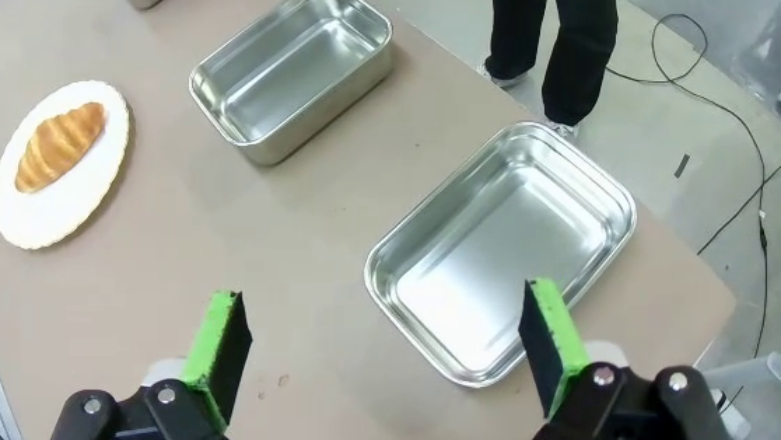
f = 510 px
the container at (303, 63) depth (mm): 523
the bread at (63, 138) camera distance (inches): 19.9
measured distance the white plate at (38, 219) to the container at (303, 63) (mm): 349
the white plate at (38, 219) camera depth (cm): 49.2
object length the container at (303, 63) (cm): 19.0
